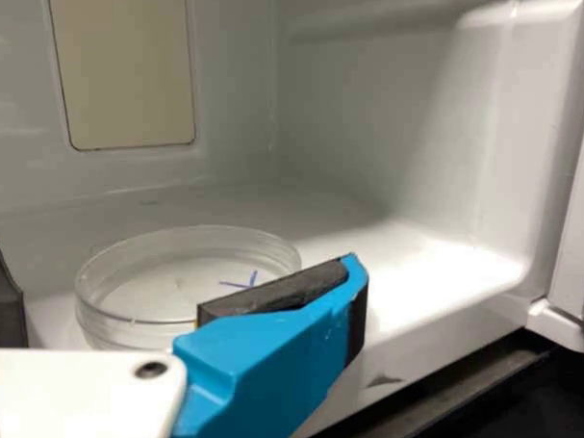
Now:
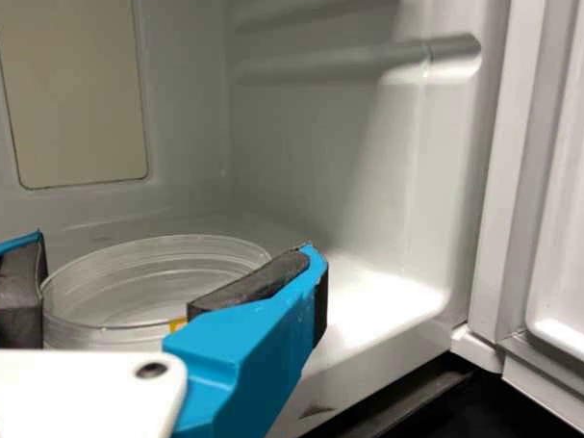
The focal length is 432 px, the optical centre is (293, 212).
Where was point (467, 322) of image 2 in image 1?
[547, 296]
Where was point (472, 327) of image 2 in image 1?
[554, 302]
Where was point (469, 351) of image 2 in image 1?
[548, 328]
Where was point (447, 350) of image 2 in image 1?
[522, 327]
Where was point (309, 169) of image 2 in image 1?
[366, 132]
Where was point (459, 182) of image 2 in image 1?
[550, 136]
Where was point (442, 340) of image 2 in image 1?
[516, 315]
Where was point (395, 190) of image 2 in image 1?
[469, 149]
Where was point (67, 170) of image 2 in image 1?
[116, 132]
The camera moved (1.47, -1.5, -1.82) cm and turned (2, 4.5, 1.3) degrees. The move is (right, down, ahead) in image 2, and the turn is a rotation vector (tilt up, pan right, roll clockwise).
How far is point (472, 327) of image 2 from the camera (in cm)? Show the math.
Match in image 1: (554, 302)
Lens distortion: small
With the camera's turn undone = (554, 302) rotated by (-2, -4.5, -1.3) degrees = (513, 308)
Parallax in x = 513 - 472 = 41 px
Pixels from centre = 513 - 293 = 220 px
Depth = (focal length * move right - pixels from centre * move ahead) / parallax = (432 * 1.47 - 220 * (-1.82)) / 41 = (635.04 - (-400.4)) / 41 = 1035.44 / 41 = 25.3 cm
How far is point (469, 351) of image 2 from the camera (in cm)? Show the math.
Match in image 1: (548, 328)
Lens distortion: small
With the camera's turn undone = (548, 328) rotated by (-2, -4.5, -1.3) degrees = (509, 334)
Parallax in x = 509 - 469 = 40 px
Pixels from centre = 509 - 293 = 216 px
Depth = (focal length * move right - pixels from centre * move ahead) / parallax = (432 * 1.47 - 216 * (-1.82)) / 40 = (635.04 - (-393.12)) / 40 = 1028.16 / 40 = 25.7 cm
